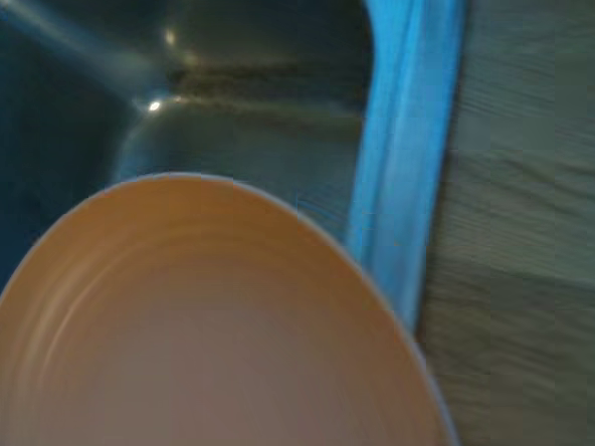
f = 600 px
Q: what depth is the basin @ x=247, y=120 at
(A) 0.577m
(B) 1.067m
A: A
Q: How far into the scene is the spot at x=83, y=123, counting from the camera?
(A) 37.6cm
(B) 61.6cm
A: B
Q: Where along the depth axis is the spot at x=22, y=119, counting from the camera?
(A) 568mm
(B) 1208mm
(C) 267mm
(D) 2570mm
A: A
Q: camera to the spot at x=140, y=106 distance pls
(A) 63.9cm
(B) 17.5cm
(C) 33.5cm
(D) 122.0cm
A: A
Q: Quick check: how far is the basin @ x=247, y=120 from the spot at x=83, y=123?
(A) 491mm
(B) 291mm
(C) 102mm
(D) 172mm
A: D
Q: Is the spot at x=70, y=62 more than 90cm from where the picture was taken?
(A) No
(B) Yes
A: A
